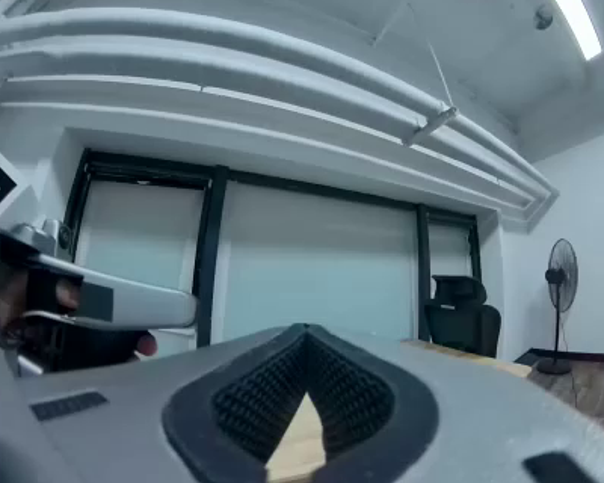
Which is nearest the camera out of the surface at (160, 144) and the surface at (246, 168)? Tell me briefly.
The surface at (160, 144), by the look of it.
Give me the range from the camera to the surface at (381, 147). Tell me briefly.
The surface at (381, 147) sits about 143 centimetres away.
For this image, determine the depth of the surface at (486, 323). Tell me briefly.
About 91 centimetres.
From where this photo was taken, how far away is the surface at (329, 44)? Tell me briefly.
Looks like 139 centimetres.
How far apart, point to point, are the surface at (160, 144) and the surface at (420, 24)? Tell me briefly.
Estimated: 241 centimetres.
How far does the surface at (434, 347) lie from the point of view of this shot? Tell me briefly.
The surface at (434, 347) sits about 113 centimetres away.
